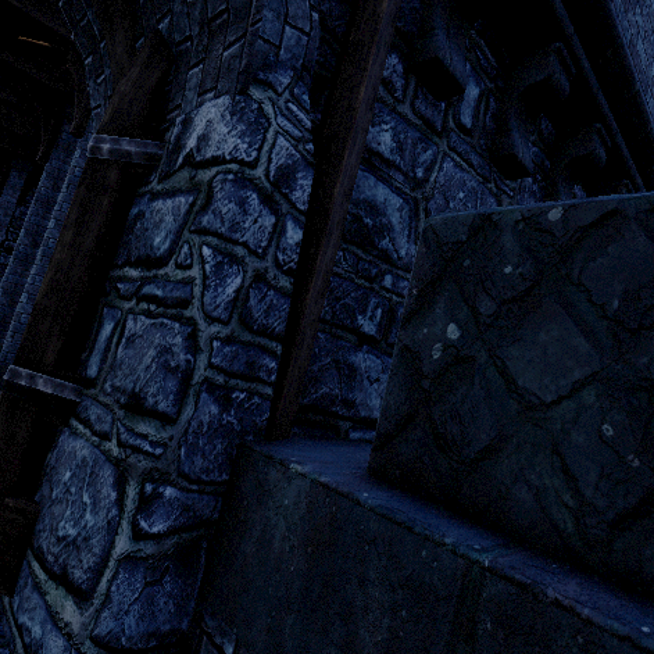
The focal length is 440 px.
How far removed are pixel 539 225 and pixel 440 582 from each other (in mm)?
1016

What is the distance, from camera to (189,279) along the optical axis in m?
1.60

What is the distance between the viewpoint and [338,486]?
1.30 m

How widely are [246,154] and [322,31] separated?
862 mm

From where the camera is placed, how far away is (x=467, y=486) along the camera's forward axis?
50.9 inches

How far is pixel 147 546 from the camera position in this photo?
4.85ft

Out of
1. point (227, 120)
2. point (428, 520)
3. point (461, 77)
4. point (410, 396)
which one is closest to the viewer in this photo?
point (428, 520)

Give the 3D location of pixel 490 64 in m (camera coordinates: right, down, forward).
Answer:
(1.16, -1.85, 2.99)

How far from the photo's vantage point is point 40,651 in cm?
161

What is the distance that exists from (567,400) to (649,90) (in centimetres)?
464

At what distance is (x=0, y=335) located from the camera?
887cm

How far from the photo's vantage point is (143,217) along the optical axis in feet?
6.77

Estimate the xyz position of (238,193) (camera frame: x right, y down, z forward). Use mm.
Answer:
(-318, -484, 1601)

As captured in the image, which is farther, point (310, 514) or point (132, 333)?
point (132, 333)

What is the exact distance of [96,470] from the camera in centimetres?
168

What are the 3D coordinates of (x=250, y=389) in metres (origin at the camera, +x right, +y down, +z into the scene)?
(-0.28, 0.23, 1.67)

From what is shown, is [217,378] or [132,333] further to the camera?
[132,333]

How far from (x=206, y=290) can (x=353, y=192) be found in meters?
1.01

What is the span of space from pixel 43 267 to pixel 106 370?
6370mm

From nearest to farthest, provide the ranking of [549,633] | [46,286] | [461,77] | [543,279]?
[549,633]
[543,279]
[46,286]
[461,77]

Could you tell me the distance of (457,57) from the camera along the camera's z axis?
8.04 feet

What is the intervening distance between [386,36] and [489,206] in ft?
4.92

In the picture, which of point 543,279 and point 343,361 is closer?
point 543,279
